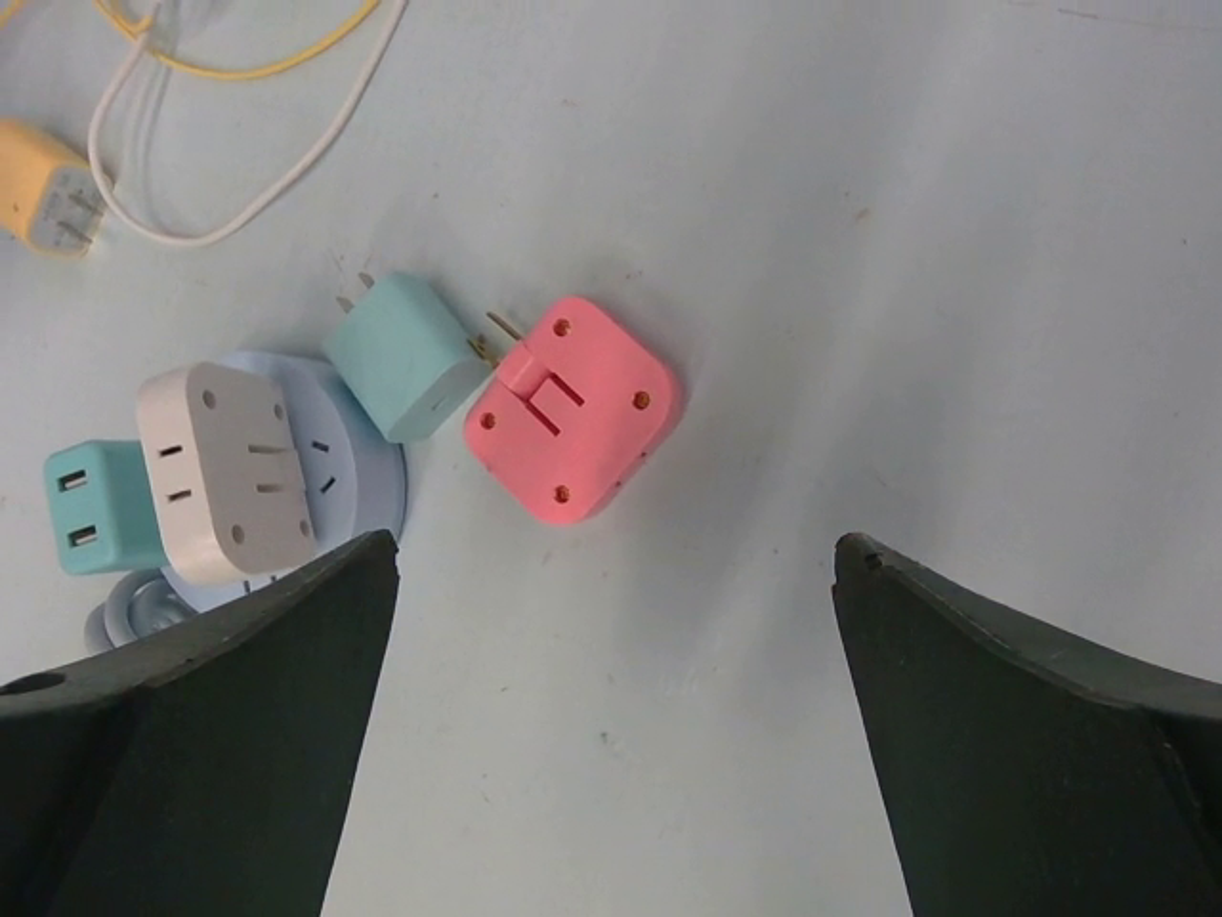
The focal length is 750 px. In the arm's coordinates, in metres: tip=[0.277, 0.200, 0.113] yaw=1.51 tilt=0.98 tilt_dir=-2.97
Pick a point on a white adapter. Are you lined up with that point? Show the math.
White adapter: pixel (222, 463)
Where the gripper would land if it went straight down: (717, 529)
Error right in the picture ~ -0.125 m
Error up in the picture ~ 0.021 m
Picture right, in the arm's axes = (cos(yaw), sin(yaw)) = (cos(1.51), sin(1.51)) = (0.061, 0.998)
Picture up, in the arm's axes = (-sin(yaw), cos(yaw)) = (-0.998, 0.061)
Move = error right * picture right + error up * picture up = -0.125 * (0.061, 0.998) + 0.021 * (-0.998, 0.061) = (-0.029, -0.123) m
New position = tip + move = (0.277, 0.200) + (-0.029, -0.123) = (0.248, 0.077) m
Distance to move = sqrt((-0.029)**2 + (-0.123)**2) = 0.126 m
Lined up (within 0.02 m)? 0.126 >= 0.02, so no
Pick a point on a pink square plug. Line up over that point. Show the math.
Pink square plug: pixel (579, 402)
Where the gripper would land if it went straight down: (717, 529)
Error right in the picture ~ -0.041 m
Error up in the picture ~ 0.041 m
Picture right, in the arm's axes = (cos(yaw), sin(yaw)) = (cos(1.51), sin(1.51)) = (0.061, 0.998)
Picture up, in the arm's axes = (-sin(yaw), cos(yaw)) = (-0.998, 0.061)
Move = error right * picture right + error up * picture up = -0.041 * (0.061, 0.998) + 0.041 * (-0.998, 0.061) = (-0.043, -0.038) m
New position = tip + move = (0.277, 0.200) + (-0.043, -0.038) = (0.234, 0.162) m
Distance to move = sqrt((-0.043)**2 + (-0.038)**2) = 0.057 m
Lined up already (within 0.02 m)? 0.057 >= 0.02, so no
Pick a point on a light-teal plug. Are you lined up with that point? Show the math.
Light-teal plug: pixel (104, 516)
Where the gripper would land if it went straight down: (717, 529)
Error right in the picture ~ -0.174 m
Error up in the picture ~ 0.006 m
Picture right, in the arm's axes = (cos(yaw), sin(yaw)) = (cos(1.51), sin(1.51)) = (0.061, 0.998)
Picture up, in the arm's axes = (-sin(yaw), cos(yaw)) = (-0.998, 0.061)
Move = error right * picture right + error up * picture up = -0.174 * (0.061, 0.998) + 0.006 * (-0.998, 0.061) = (-0.017, -0.173) m
New position = tip + move = (0.277, 0.200) + (-0.017, -0.173) = (0.260, 0.027) m
Distance to move = sqrt((-0.017)**2 + (-0.173)**2) = 0.174 m
Lined up (within 0.02 m)? 0.174 >= 0.02, so no
